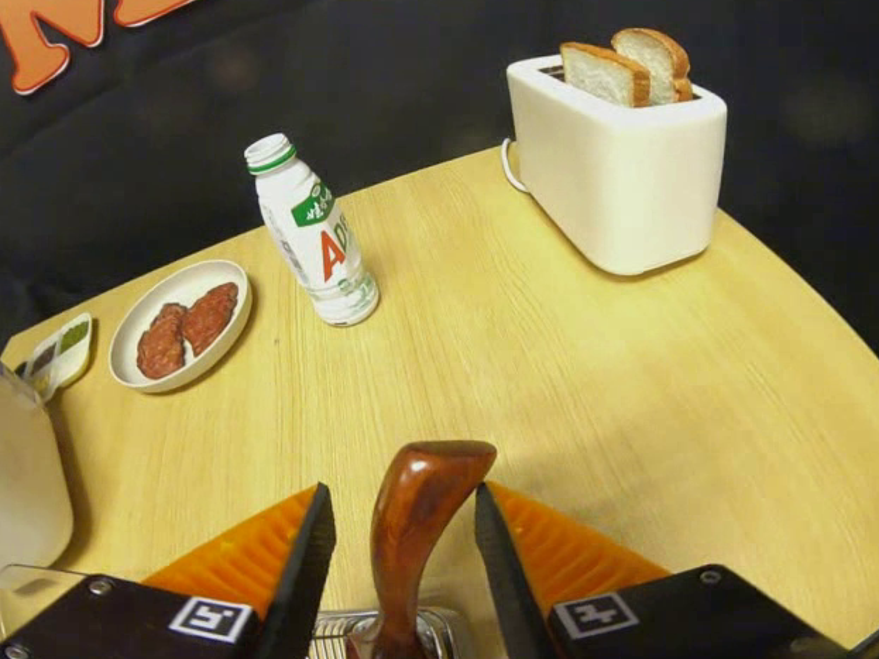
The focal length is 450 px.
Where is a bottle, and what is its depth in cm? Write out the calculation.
Pixel: (315, 230)
Opposite edges: (279, 248), (342, 212)
Span in pixels = sqrt((342 - 279)^2 + (248 - 212)^2) = 73 px
Real span: about 5.9 cm
Depth = focal length * real span / span in pixels = 450 * 5.9 / 73 = 36.4 cm
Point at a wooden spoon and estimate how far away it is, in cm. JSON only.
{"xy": [407, 566], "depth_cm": 11.9}
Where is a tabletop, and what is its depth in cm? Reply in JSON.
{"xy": [621, 383], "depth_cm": 28.2}
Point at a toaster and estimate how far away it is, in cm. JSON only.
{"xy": [621, 164], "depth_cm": 27.2}
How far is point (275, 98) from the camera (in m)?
0.586
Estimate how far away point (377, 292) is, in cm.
42.0
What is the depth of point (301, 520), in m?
0.119
